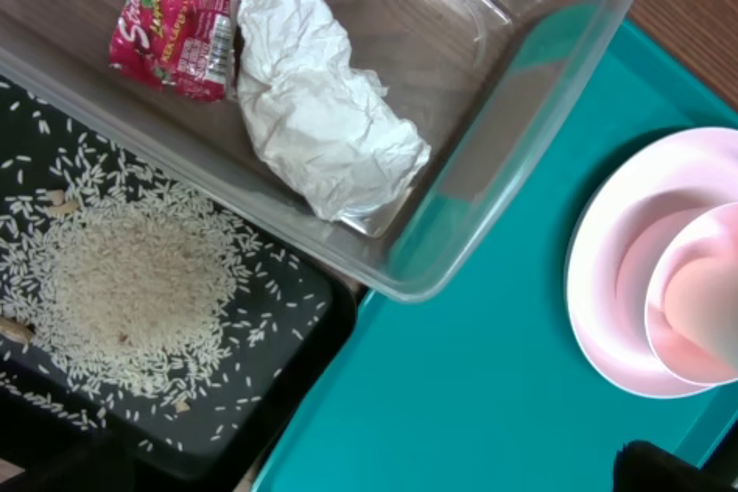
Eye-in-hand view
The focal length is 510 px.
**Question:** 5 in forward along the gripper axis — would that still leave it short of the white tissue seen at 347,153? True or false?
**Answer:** true

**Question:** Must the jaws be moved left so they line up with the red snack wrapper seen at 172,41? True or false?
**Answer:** true

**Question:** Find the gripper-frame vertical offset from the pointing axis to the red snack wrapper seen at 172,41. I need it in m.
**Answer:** 0.070 up

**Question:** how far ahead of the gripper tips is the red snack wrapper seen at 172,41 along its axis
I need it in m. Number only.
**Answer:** 0.214

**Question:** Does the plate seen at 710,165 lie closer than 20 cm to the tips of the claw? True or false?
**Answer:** false

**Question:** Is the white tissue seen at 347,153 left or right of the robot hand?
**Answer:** left

